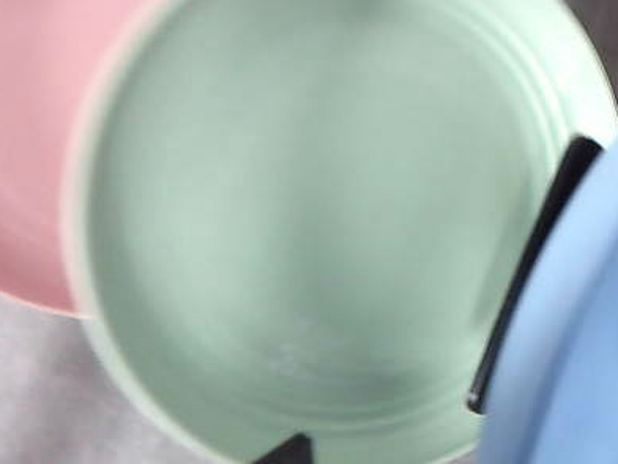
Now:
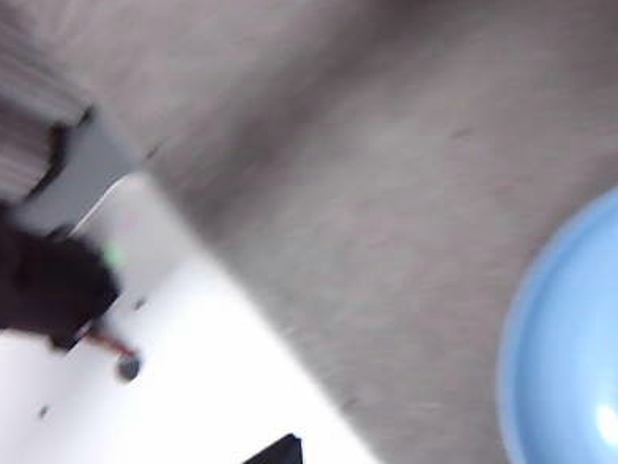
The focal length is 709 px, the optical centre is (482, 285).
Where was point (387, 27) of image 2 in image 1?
[82, 398]
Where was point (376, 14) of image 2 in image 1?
[73, 388]
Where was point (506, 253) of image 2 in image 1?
out of view
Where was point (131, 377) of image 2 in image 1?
out of view
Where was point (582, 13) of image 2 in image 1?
hidden
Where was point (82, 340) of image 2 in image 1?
out of view
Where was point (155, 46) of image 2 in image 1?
out of view
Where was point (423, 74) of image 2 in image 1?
[116, 436]
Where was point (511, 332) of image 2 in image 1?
out of view
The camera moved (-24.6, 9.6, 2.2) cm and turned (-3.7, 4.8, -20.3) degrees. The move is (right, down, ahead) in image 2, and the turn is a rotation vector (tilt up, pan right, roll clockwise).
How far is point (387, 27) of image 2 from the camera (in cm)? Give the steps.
Same point in image 1: (82, 398)
Lens distortion: small
Without the rotation = (82, 398) rotated by (3.7, -4.8, 20.3) degrees = (-6, 194)
Disparity in x = -6 − 387 = -393 px
Pixels from centre = -6 − 482 = -488 px
Depth = (focal length × move right − pixels from centre × move ahead) / disparity = (709 × (-24.6) − (-488) × 2.2) / (-393) = (-17441.4 − (-1073.6)) / (-393) = -16367.8 / (-393) = 41.6 cm
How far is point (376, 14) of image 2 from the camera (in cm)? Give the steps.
Same point in image 1: (73, 388)
Lens distortion: small
Without the rotation = (73, 388) rotated by (3.7, -4.8, 20.3) degrees = (-12, 180)
Disparity in x = -12 − 376 = -388 px
Pixels from centre = -12 − 482 = -494 px
Depth = (focal length × move right − pixels from centre × move ahead) / disparity = (709 × (-24.6) − (-494) × 2.2) / (-388) = (-17441.4 − (-1086.8)) / (-388) = -16354.6 / (-388) = 42.2 cm
